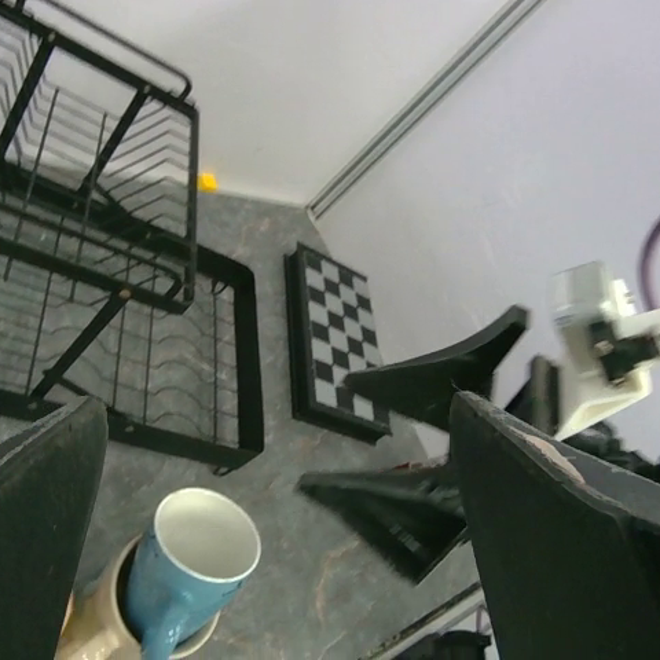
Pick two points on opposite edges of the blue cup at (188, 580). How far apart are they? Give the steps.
Real span ≈ 7.0 cm
Endpoints: (141, 545), (223, 607)
Span in pixels = √((223 − 141)² + (607 − 545)²) = 103 px
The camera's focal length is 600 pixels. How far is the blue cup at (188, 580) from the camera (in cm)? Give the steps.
Depth = focal length × real span ÷ span in pixels = 600 × 7.0 ÷ 103 = 40.8 cm
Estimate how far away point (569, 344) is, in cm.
26.0
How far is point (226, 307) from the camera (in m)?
0.82
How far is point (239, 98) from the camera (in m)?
0.86
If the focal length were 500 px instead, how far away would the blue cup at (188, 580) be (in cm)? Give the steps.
Depth = focal length × real span ÷ span in pixels = 500 × 7.0 ÷ 103 = 34.0 cm
